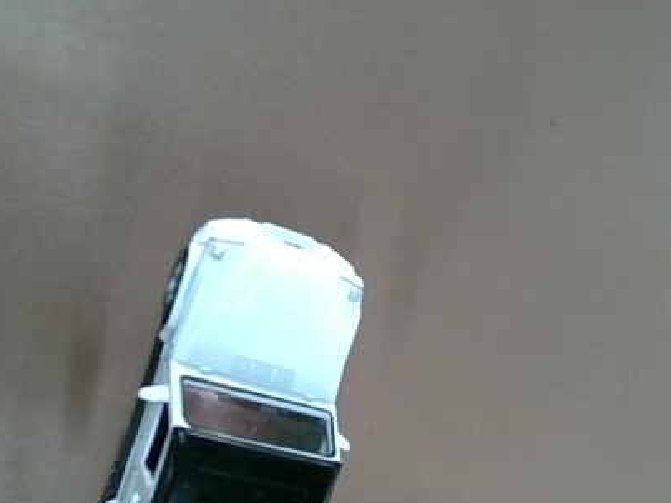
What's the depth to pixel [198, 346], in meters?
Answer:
0.141 meters
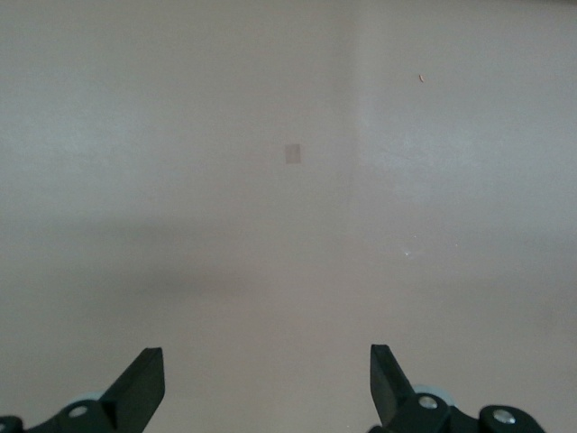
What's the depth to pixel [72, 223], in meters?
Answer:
0.555 meters
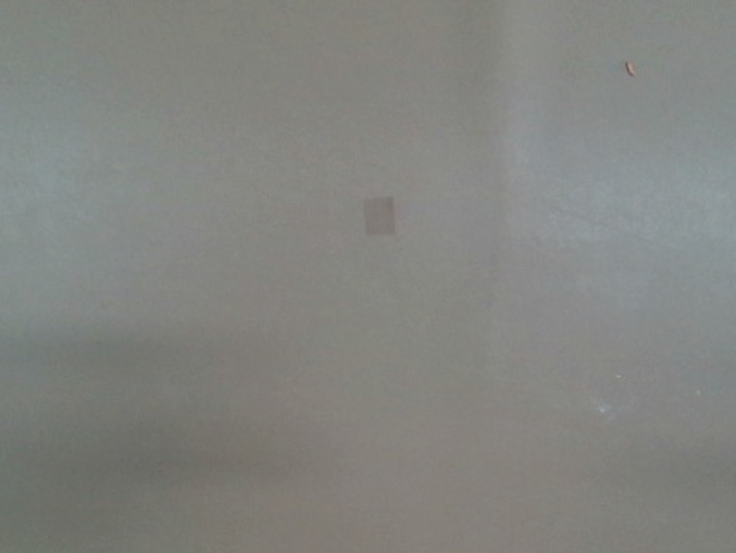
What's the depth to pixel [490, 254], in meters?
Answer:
0.548 meters
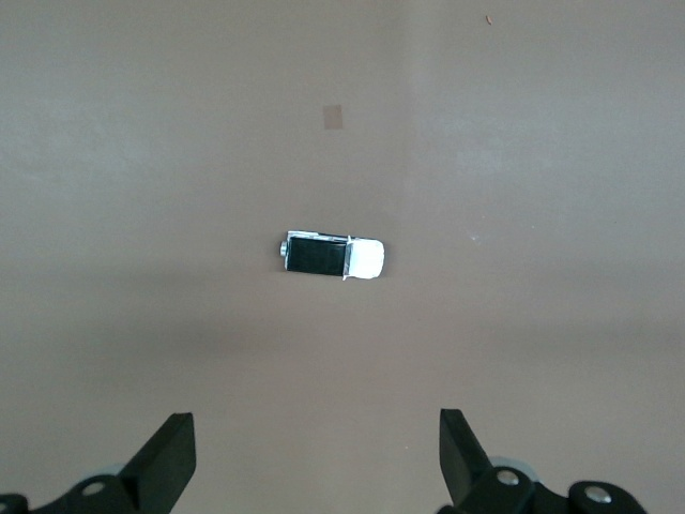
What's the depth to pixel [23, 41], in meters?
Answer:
0.503 meters
